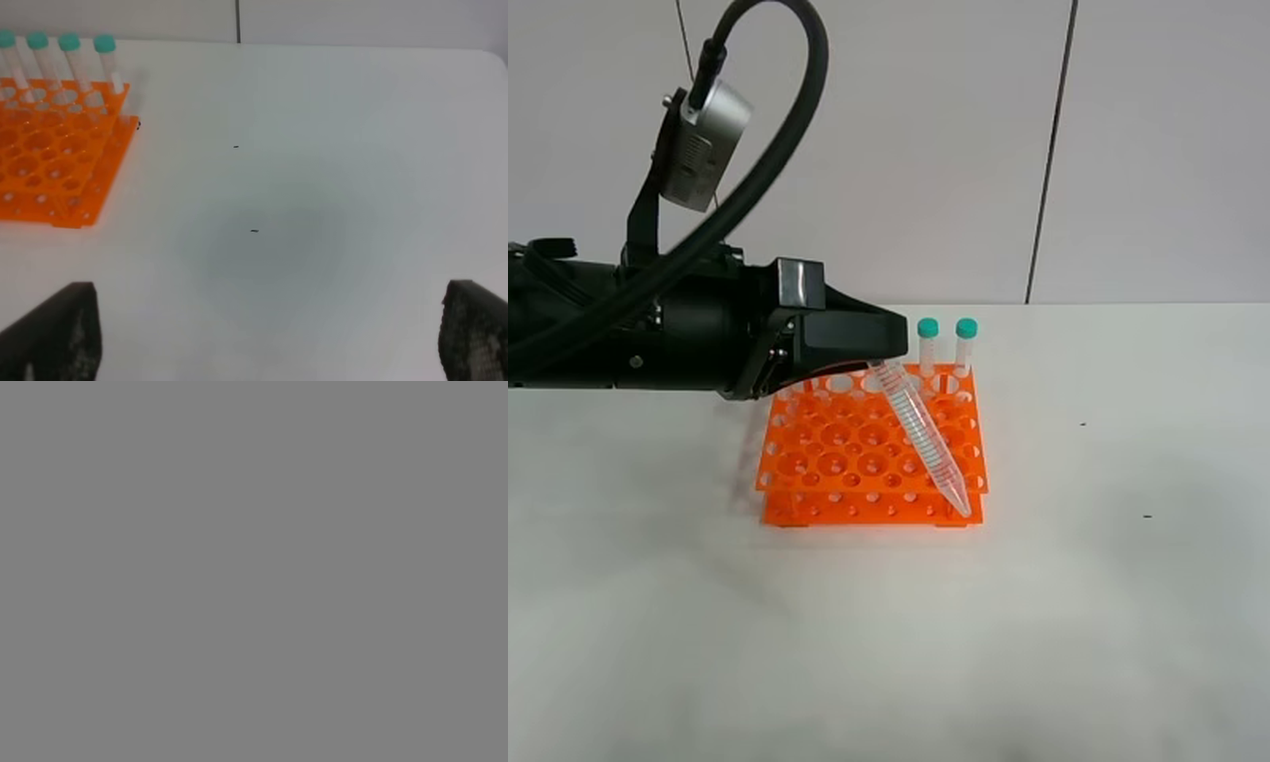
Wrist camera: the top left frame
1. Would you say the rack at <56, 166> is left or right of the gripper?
left
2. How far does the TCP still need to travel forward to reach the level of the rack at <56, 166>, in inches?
13.5
